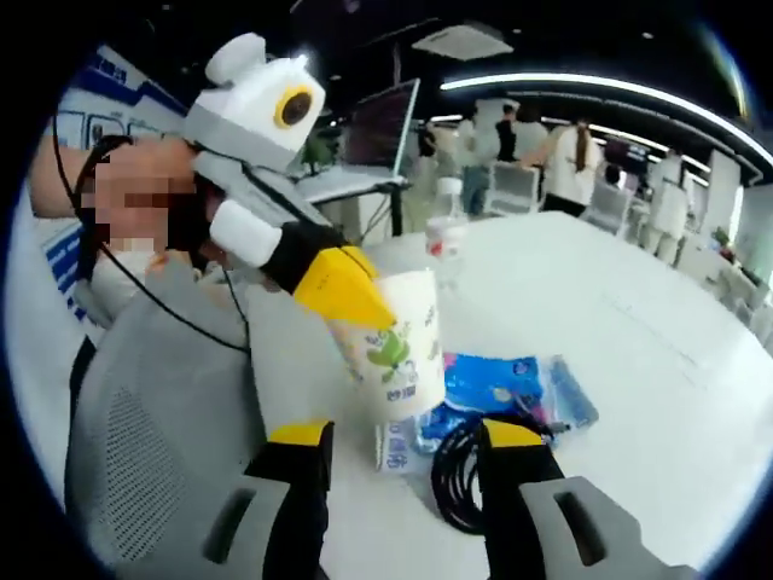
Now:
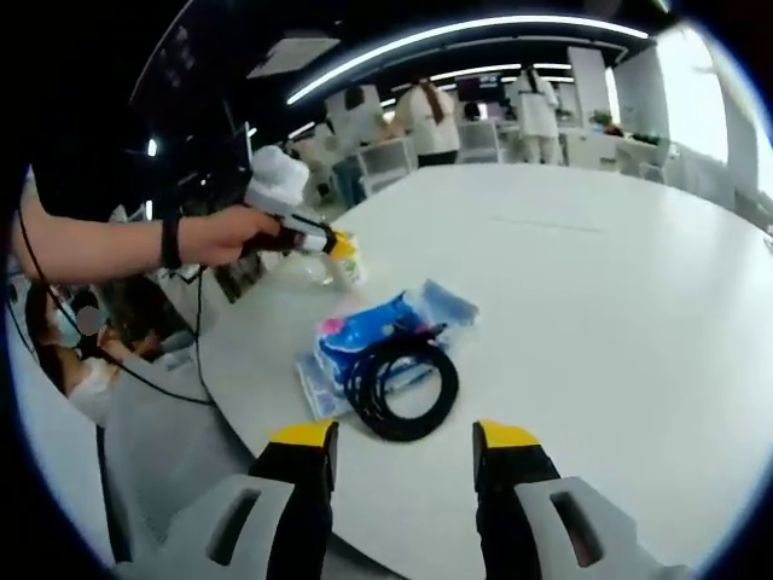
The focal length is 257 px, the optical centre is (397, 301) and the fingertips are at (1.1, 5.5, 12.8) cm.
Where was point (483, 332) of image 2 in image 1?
[588, 443]
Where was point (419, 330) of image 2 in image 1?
[540, 419]
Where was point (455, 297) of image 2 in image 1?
[581, 393]
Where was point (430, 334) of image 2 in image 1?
[549, 429]
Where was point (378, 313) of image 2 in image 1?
[491, 368]
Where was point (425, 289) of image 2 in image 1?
[554, 366]
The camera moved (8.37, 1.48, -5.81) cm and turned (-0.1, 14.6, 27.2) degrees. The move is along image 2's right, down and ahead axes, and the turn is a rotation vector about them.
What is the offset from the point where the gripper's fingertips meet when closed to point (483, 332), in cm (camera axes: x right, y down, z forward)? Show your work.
In image 1: (588, 443)
Lens distortion: too large to triangulate
Depth by eye ≈ 28.0 cm
Right of the camera ≈ 9.8 cm
Down from the camera ≈ 3.6 cm
Offset = (right, down, depth) - fingertips = (9.8, 3.6, 28.0) - (1.1, 5.5, 12.8) = (8.7, -1.9, 15.2) cm
Between the fingers? no
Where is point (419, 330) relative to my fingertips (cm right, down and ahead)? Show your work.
In image 1: (540, 419)
Lens distortion: too large to triangulate
Depth by eye ≈ 26.6 cm
Right of the camera = (x - centre x) × depth / focal length = (419 - 397) × 26.6 / 257 = 2.3 cm
Down from the camera = (y - centre y) × depth / focal length = (330 - 301) × 26.6 / 257 = 3.0 cm
Offset = (right, down, depth) - fingertips = (2.3, 3.0, 26.6) - (1.1, 5.5, 12.8) = (1.2, -2.5, 13.8) cm
Between the fingers? no
